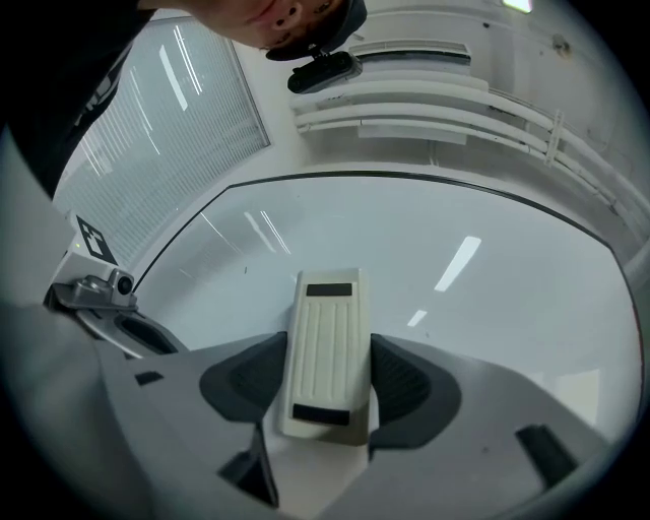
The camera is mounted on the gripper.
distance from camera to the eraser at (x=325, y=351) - 3 in.
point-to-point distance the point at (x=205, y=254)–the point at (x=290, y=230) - 7 in.
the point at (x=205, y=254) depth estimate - 10 in.
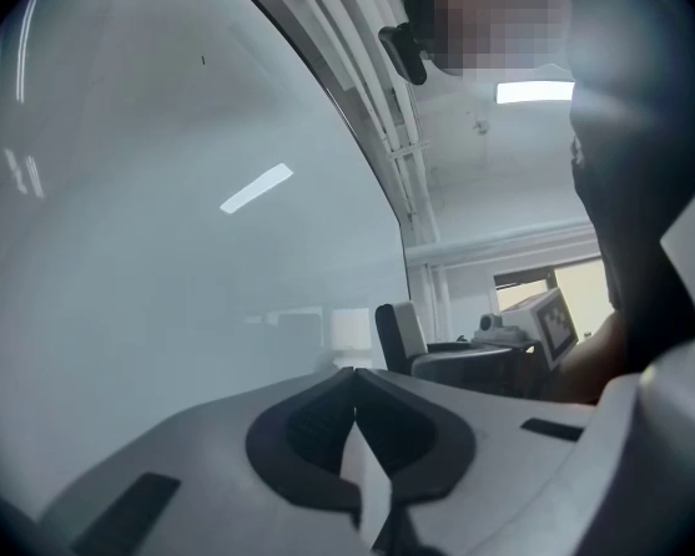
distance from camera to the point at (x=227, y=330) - 4 in.
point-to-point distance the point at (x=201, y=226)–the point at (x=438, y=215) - 112 in.
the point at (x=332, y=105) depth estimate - 13 in.
